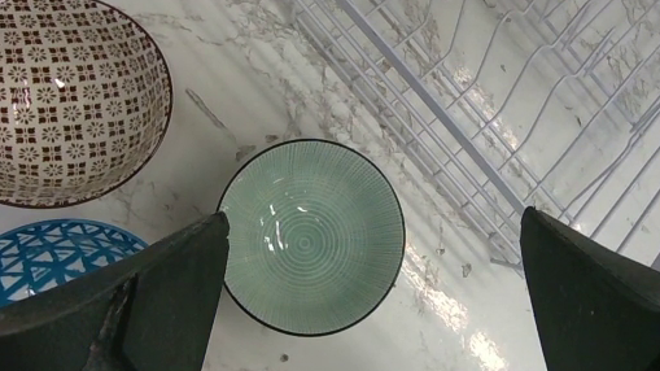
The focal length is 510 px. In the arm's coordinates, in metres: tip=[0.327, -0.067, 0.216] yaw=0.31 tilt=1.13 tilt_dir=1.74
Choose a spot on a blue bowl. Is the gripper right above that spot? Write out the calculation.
Blue bowl: pixel (38, 256)
Spot straight below the gripper: (292, 253)
Offset right in the image ~ -0.140 m
Offset up in the image ~ -0.004 m
Image right, in the arm's axes = (cos(yaw), sin(yaw)) = (cos(0.31), sin(0.31)) = (0.952, 0.305)
Image up, in the arm's axes = (-sin(yaw), cos(yaw)) = (-0.305, 0.952)
Move = offset right * image right + offset up * image up = -0.140 * (0.952, 0.305) + (-0.004) * (-0.305, 0.952) = (-0.132, -0.047) m
New position = tip + move = (0.327, -0.067) + (-0.132, -0.047) = (0.195, -0.114) m
Length of the move = sqrt((-0.132)**2 + (-0.047)**2) = 0.140 m
Lined up (within 0.02 m)? 0.140 >= 0.02, so no
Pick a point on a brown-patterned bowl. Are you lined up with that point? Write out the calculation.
Brown-patterned bowl: pixel (64, 83)
Spot straight below the gripper: (292, 253)
Offset right in the image ~ -0.143 m
Offset up in the image ~ 0.100 m
Image right, in the arm's axes = (cos(yaw), sin(yaw)) = (cos(0.31), sin(0.31)) = (0.952, 0.305)
Image up, in the arm's axes = (-sin(yaw), cos(yaw)) = (-0.305, 0.952)
Move = offset right * image right + offset up * image up = -0.143 * (0.952, 0.305) + 0.100 * (-0.305, 0.952) = (-0.167, 0.052) m
New position = tip + move = (0.327, -0.067) + (-0.167, 0.052) = (0.160, -0.015) m
Length of the move = sqrt((-0.167)**2 + 0.052**2) = 0.175 m
Lined up (within 0.02 m)? 0.175 >= 0.02, so no
